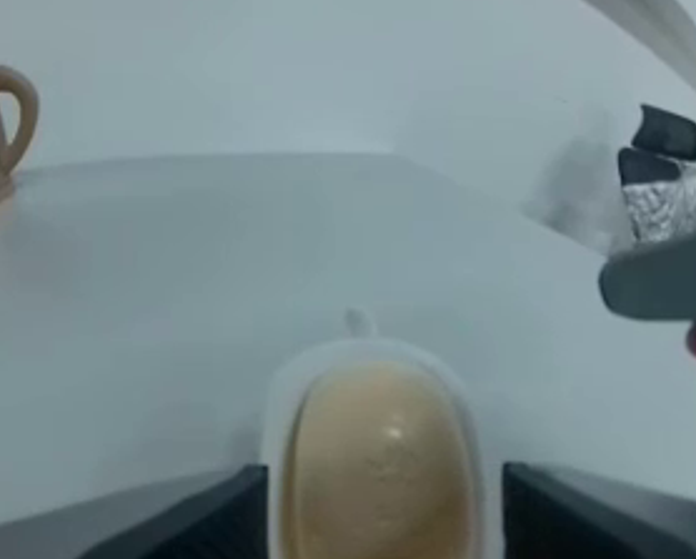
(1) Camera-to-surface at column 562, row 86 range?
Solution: About 99.8 cm
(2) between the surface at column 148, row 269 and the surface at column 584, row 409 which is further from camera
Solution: The surface at column 148, row 269
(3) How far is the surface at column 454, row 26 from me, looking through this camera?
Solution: About 75.9 cm
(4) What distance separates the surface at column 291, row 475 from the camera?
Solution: About 8.4 cm
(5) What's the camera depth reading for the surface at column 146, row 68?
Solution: About 56.4 cm
